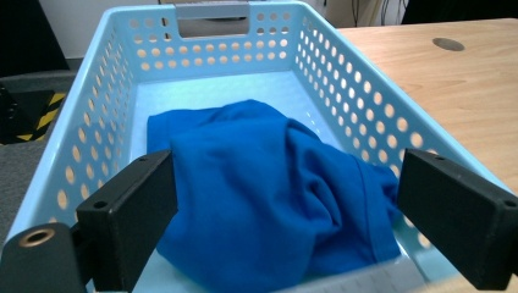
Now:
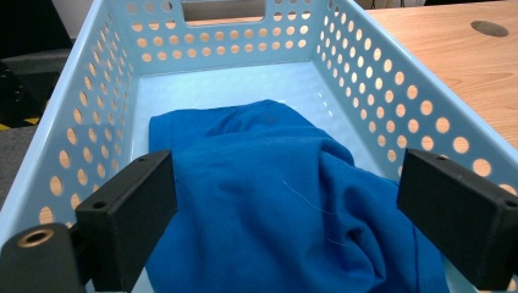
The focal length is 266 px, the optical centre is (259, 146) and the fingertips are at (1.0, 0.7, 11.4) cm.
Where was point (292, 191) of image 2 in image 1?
[265, 156]
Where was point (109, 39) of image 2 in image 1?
[114, 50]
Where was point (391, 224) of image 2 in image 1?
[343, 179]
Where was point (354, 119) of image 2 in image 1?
[327, 115]
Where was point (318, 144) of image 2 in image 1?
[286, 123]
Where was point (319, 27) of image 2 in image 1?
[296, 40]
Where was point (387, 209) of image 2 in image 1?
[340, 168]
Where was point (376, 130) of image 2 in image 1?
[344, 122]
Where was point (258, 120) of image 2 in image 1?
[242, 114]
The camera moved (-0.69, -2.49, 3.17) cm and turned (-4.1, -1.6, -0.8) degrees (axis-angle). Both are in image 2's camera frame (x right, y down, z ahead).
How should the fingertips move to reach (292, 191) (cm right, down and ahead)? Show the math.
Same point in image 1: (265, 156)
Lens distortion: small
Without the rotation = (265, 156) rotated by (4.1, 1.6, 0.8) degrees = (272, 137)
Disparity in y = 137 − 191 = -54 px
Pixels from centre = 137 − 146 = -9 px
Depth = (focal length × move down − pixels from centre × move ahead) / disparity = (266 × (-2.49) − (-9) × 3.17) / (-54) = (-662.34 − (-28.53)) / (-54) = -633.81 / (-54) = 11.7 cm
Right of the camera = (x − centre x) × depth / focal length = (292 − 259) × 11.7 / 266 = 1.5 cm
Down from the camera = (y − centre y) × depth / focal length = (191 − 146) × 11.7 / 266 = 2.0 cm
Offset = (right, down, depth) − fingertips = (1.5, 2.0, 11.7) − (1.0, 0.7, 11.4) = (0.5, 1.3, 0.3) cm
Would closing now pinch that exact spot? maybe
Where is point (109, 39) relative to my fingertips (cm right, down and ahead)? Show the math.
Same point in image 1: (114, 50)
Lens distortion: small
Without the rotation = (114, 50) rotated by (4.1, 1.6, 0.8) degrees = (121, 27)
Disparity in x = 121 − 109 = 12 px
Pixels from centre = 121 − 259 = -138 px
Depth = (focal length × move right − pixels from centre × move ahead) / disparity = (266 × (-0.69) − (-138) × 3.17) / 12 = (-183.54 − (-437.46)) / 12 = 253.92 / 12 = 21.2 cm
Right of the camera ≈ -12.1 cm
Down from the camera ≈ -8.6 cm
Offset = (right, down, depth) − fingertips = (-12.1, -8.6, 21.2) − (1.0, 0.7, 11.4) = (-13.1, -9.3, 9.8) cm
Would closing now pinch that exact spot? no
